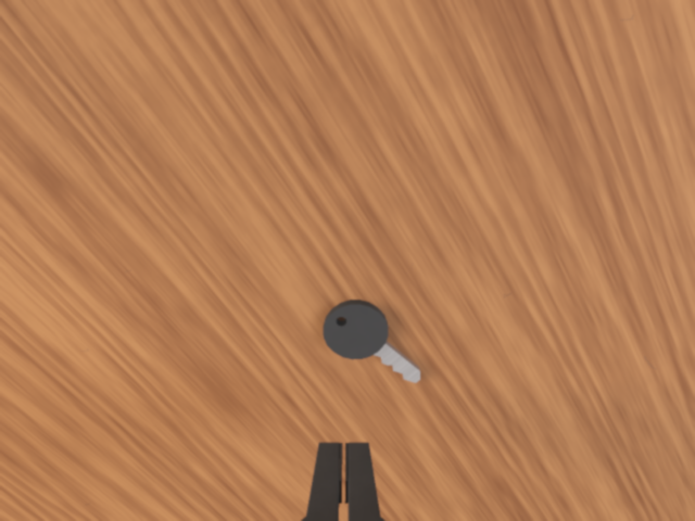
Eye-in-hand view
Input: How much distance separates the camera from the spot at pixel (304, 443)?
[a] 60.2 cm
[b] 19.5 cm
[c] 11.1 cm
[d] 34.3 cm
Output: [b]
Input: Guess how far the key near (365, 337) is from the lens.
[a] 10.7 cm
[b] 16.7 cm
[c] 6.8 cm
[d] 4.4 cm
Output: [b]
Input: camera to the spot at pixel (506, 215) distance pls
[a] 8.9 cm
[b] 15.0 cm
Output: [b]
Input: whats closer to the camera the spot at pixel (302, 328) or the spot at pixel (481, 175)
[a] the spot at pixel (481, 175)
[b] the spot at pixel (302, 328)
Output: [a]
Input: Report the point-to-point distance between the key near (365, 337) and the spot at pixel (464, 8).
[a] 11.1 cm
[b] 19.7 cm
Output: [a]
